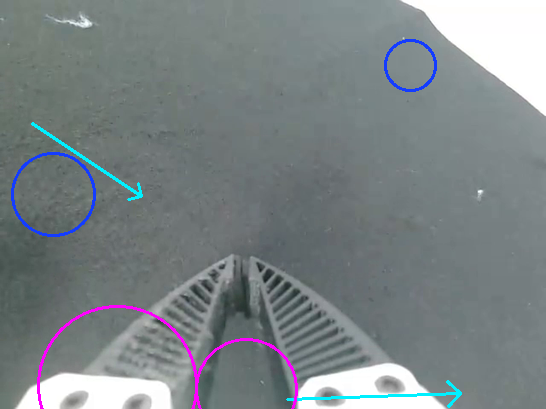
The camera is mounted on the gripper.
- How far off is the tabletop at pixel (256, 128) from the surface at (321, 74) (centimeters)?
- 6.8 cm
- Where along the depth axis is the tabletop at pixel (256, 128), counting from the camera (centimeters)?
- 23.2 cm
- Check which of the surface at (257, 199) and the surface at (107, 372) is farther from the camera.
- the surface at (257, 199)
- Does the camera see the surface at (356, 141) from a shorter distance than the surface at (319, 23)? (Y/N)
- Y
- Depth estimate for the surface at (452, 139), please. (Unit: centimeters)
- 25.7 cm
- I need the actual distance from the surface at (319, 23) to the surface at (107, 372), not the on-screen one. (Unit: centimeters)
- 27.4 cm
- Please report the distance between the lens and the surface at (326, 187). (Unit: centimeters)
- 22.1 cm
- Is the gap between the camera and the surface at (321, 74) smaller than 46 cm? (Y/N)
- Y
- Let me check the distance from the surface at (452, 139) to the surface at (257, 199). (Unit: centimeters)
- 14.2 cm
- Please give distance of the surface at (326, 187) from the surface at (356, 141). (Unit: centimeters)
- 4.2 cm
